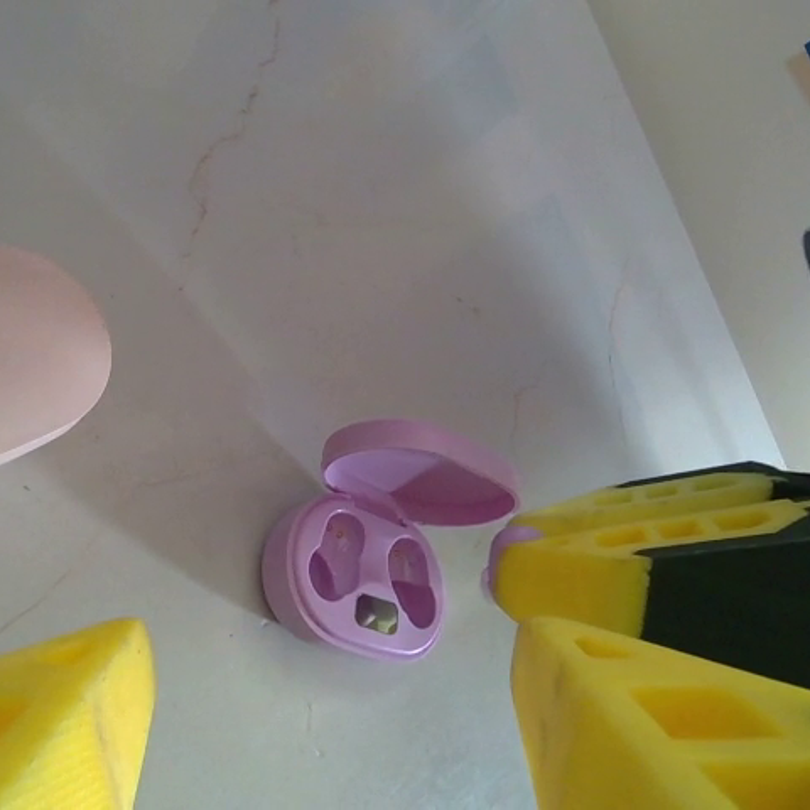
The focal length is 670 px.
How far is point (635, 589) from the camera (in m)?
0.130
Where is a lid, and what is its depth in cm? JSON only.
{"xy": [419, 468], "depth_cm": 16.6}
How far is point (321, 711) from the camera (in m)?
0.174
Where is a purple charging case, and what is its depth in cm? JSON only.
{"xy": [348, 569], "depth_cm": 17.4}
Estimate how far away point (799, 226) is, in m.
0.595
